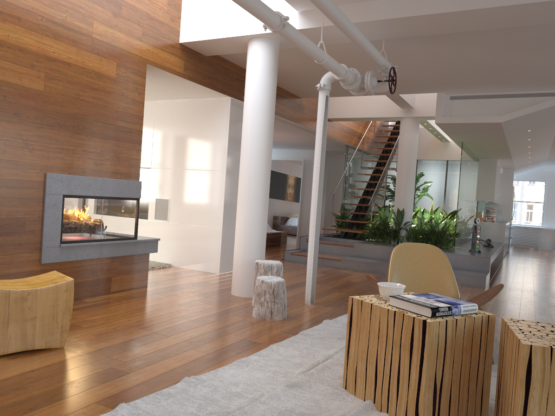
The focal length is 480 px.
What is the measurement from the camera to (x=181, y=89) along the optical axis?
5.89 m

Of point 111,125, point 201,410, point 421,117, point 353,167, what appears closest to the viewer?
point 201,410

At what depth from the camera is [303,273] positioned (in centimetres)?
668

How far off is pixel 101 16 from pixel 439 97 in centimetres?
474

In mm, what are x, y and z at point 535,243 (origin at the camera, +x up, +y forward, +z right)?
(-1115, 15102, 8097)

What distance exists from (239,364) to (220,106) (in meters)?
4.05

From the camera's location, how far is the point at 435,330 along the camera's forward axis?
2164mm

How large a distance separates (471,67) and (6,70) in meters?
4.78

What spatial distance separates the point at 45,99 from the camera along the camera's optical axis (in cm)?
383

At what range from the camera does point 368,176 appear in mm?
11903

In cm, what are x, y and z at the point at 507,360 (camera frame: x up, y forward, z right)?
(-68, 215, 103)

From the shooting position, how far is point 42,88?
12.5 ft

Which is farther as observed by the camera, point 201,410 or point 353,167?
point 353,167

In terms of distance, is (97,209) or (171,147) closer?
(97,209)

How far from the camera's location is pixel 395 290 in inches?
99.4

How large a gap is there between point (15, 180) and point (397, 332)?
3013mm

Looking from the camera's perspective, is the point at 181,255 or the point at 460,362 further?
the point at 181,255

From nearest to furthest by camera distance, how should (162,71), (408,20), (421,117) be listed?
(408,20) < (162,71) < (421,117)

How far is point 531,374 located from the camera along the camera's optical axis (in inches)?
73.8

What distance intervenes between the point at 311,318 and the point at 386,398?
6.06 feet

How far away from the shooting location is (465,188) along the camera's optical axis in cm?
946

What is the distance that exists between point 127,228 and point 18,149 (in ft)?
4.39

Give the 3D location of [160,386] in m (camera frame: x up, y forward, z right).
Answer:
(-0.93, 2.51, -0.61)
